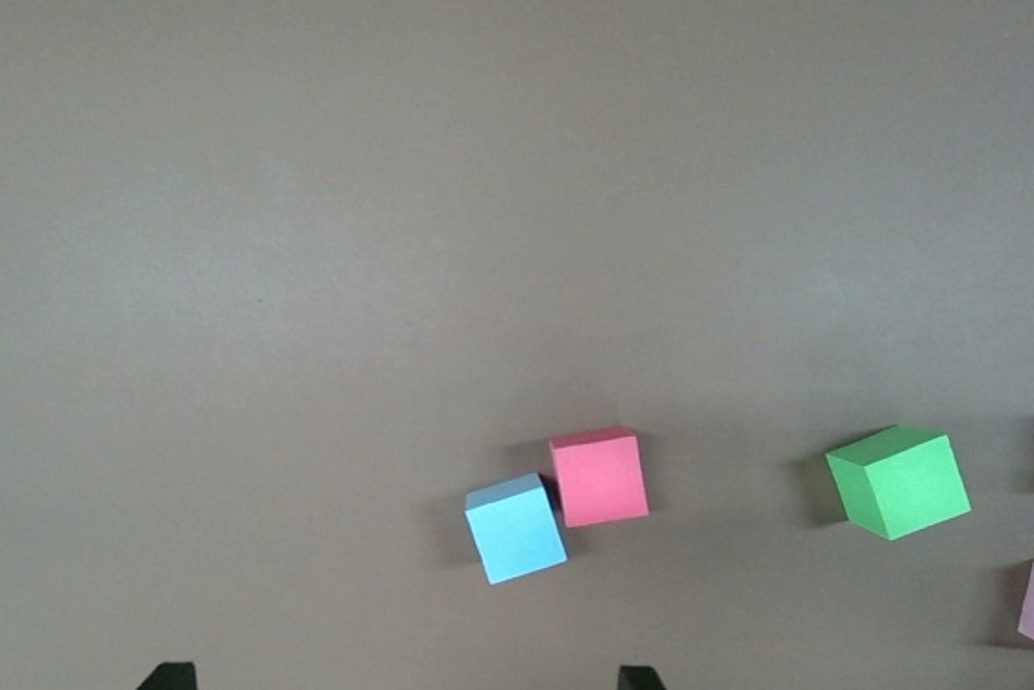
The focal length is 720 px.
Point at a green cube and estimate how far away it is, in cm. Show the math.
Position in the image: (899, 483)
Opposite edges: (881, 431), (917, 530)
Apparent span = sqrt((917 - 881)^2 + (530 - 431)^2) = 105 px
True span: about 8.0 cm
Depth = focal length * true span / apparent span = 720 * 8.0 / 105 = 54.9 cm
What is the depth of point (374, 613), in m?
0.603
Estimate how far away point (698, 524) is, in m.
0.582
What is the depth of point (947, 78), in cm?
53.2
